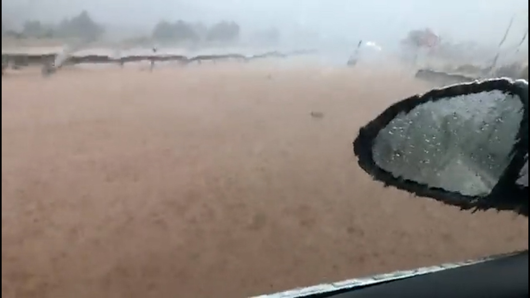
The camera sees the mirror glass @ column 452, row 141 at a depth of 94 cm.
The span of the mirror glass @ column 452, row 141 along its longest direction is 16 cm.
